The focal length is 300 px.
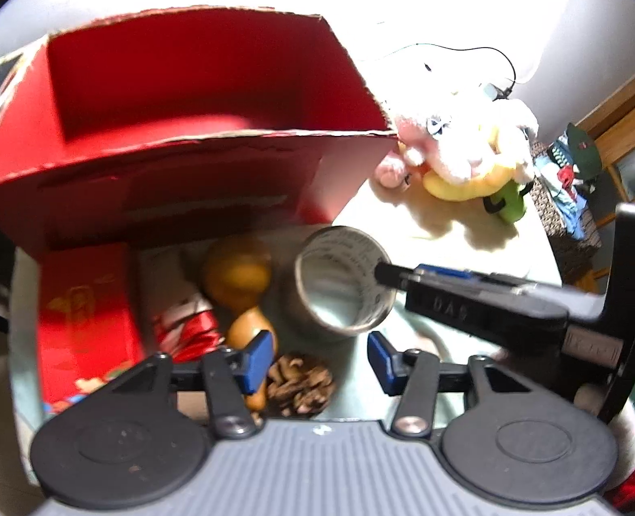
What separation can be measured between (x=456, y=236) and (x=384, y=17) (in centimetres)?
57.4

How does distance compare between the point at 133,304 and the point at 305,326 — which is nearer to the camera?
the point at 133,304

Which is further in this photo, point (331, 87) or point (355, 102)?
point (331, 87)

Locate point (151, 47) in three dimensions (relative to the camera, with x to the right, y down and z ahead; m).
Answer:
(-0.157, -0.199, 0.198)

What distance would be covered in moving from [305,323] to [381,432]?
16.4 centimetres

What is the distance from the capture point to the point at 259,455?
0.157 feet

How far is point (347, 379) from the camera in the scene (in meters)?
0.239

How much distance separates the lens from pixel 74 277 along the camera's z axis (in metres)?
0.156

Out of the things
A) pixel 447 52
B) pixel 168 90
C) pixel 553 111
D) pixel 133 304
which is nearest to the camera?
pixel 133 304

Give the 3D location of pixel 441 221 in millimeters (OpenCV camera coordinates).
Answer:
(150, -45, 340)

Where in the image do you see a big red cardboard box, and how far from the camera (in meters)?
(186, 129), 0.264 meters

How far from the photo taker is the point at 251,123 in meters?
0.293

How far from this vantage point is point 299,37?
235 mm

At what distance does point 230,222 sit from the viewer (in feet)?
0.715

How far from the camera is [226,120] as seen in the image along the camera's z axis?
0.283 metres

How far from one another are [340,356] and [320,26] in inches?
12.03

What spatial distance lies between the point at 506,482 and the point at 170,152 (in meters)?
0.163

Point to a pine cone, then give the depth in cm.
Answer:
(301, 384), 20.8 cm

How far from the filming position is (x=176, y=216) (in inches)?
7.17

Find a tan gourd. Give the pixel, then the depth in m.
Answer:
(239, 274), 0.197 m

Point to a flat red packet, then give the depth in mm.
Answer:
[87, 323], 151 mm
